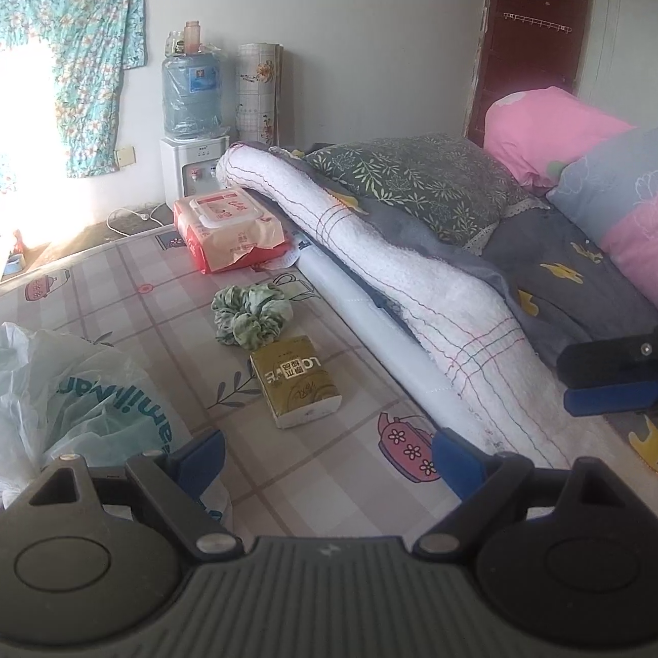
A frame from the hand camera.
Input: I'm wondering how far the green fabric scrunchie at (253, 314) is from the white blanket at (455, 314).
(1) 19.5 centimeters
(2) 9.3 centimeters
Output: (1) 19.5 centimeters
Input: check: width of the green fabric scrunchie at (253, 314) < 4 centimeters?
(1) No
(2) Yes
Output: (1) No
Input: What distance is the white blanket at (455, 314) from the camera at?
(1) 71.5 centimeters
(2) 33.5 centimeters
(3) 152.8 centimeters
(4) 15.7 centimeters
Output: (2) 33.5 centimeters
